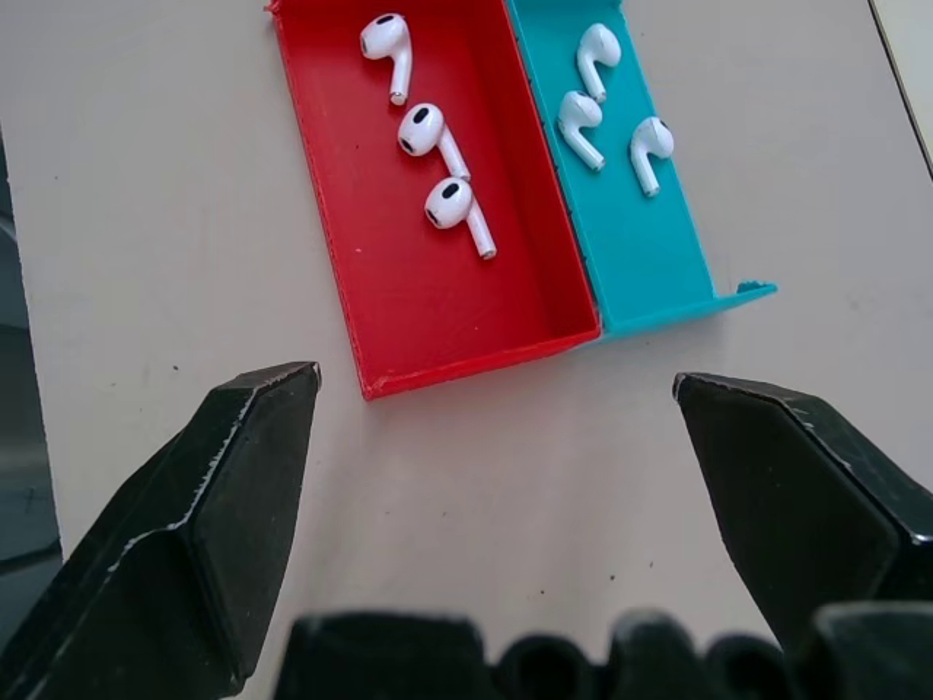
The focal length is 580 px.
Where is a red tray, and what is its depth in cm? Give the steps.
Location: (435, 314)
Endpoints: (318, 201), (546, 146)
Size in pixels = √((546 - 318)² + (201 - 146)²) = 235 px
Actual size ≈ 7.7 cm
Distance from the camera = focal length × actual size / size in pixels = 580 × 7.7 / 235 = 19.0 cm
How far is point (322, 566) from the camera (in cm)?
16.9
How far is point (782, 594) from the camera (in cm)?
7.5
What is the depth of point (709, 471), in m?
0.10
